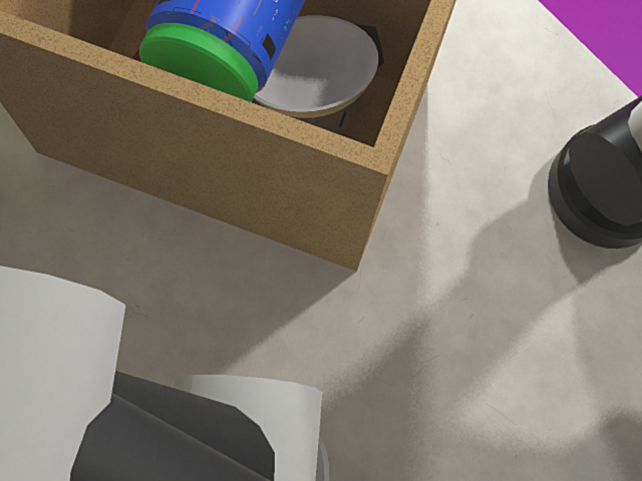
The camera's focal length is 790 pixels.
**Question:** In terms of depth, which comes first from the camera: the jar near <220, 41> or the surface at <165, 162>?
**Answer:** jar near <220, 41>

**Question:** Is the surface at <159, 346> or the surface at <352, 214> the nearer one?
**Answer:** surface at <352, 214>

**Question:** Give me the depth of the bowl near <320, 68>. [inches] Digits only.
**Answer:** 24.7

**Question:** Which is more close to camera, the surface at <277, 413> or the surface at <346, 82>?
**Answer:** surface at <277, 413>

**Question:** Checking: how far is the surface at <591, 158> from my camera right now? [inches] Digits only.
**Answer:** 24.8

